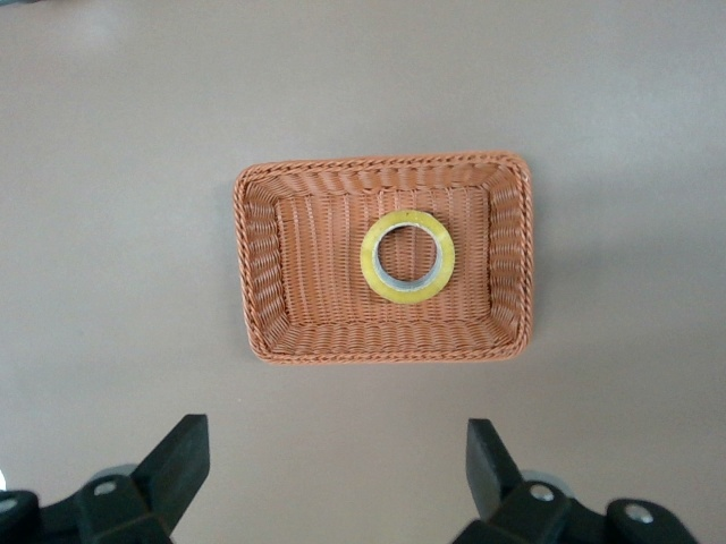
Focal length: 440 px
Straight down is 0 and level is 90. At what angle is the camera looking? About 10 degrees.
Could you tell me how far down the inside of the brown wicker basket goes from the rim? About 0.06 metres.
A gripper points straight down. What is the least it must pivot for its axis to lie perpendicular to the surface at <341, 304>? About 1 degree.
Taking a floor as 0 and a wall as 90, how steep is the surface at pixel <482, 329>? About 63 degrees.
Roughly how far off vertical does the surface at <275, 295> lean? About 24 degrees.
